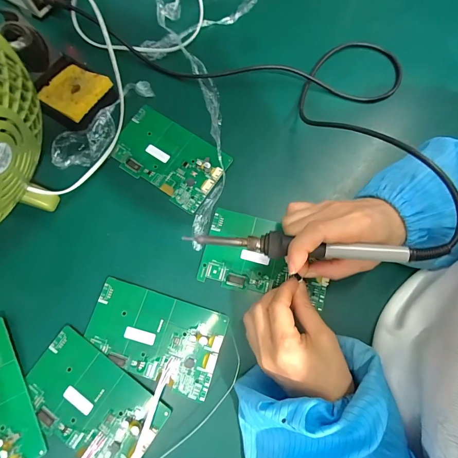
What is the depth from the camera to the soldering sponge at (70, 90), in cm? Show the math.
Edges: (106, 76), (66, 117)
True size across the view ≈ 6.7 cm
Size in the image = sqrt((106 - 66)^2 + (117 - 76)^2) = 57 px
Focal length ≈ 310 px
Distance from the camera = focal length * true size / size in the image = 310 * 6.7 / 57 = 36.4 cm
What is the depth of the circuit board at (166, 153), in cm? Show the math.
Edges: (124, 129), (212, 188)
True size across the view ≈ 12.4 cm
Size in the image = sqrt((212 - 124)^2 + (188 - 129)^2) = 106 px
Distance from the camera = focal length * true size / size in the image = 310 * 12.4 / 106 = 36.3 cm
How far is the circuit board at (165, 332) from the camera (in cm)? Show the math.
Edges: (91, 315), (217, 360)
True size across the view ≈ 13.1 cm
Size in the image = sqrt((217 - 91)^2 + (360 - 315)^2) = 134 px
Distance from the camera = focal length * true size / size in the image = 310 * 13.1 / 134 = 30.3 cm
